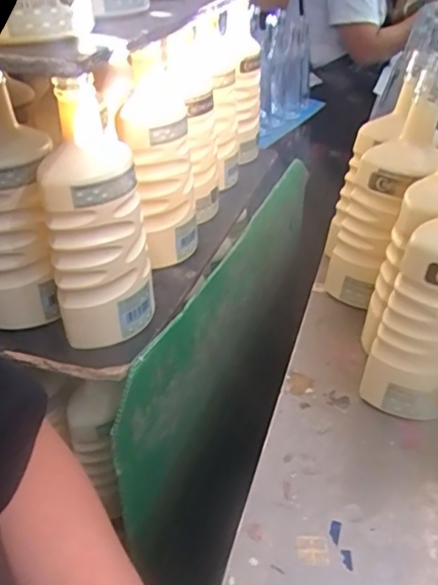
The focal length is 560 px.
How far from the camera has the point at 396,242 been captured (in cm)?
50.1

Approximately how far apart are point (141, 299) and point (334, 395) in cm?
20.5

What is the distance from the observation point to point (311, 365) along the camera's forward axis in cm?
55.0

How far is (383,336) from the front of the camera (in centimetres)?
47.0

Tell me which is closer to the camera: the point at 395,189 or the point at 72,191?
the point at 72,191

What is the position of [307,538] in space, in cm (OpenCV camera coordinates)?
(6.5, 18.0, 39.8)

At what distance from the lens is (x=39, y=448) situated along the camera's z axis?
34.6 cm

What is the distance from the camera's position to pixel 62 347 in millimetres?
566

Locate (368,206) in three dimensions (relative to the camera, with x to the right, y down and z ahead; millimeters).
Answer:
(151, -87, 559)

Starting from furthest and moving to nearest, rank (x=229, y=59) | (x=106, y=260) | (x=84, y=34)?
(x=229, y=59)
(x=106, y=260)
(x=84, y=34)

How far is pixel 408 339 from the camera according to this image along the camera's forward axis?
0.457m

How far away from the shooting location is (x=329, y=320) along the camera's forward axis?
61.7cm

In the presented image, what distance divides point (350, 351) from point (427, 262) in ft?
0.602

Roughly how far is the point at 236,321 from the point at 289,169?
0.233m

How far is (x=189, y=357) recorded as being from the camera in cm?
60.9

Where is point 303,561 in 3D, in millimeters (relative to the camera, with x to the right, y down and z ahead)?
(60, 191, 383)

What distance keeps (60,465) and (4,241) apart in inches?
9.34

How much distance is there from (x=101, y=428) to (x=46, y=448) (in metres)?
0.244

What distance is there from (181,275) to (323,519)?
1.053 ft

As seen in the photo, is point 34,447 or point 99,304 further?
point 99,304

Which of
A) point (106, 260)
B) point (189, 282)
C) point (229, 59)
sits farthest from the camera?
point (229, 59)

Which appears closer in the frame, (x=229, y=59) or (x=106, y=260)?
(x=106, y=260)

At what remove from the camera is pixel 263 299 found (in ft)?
2.710
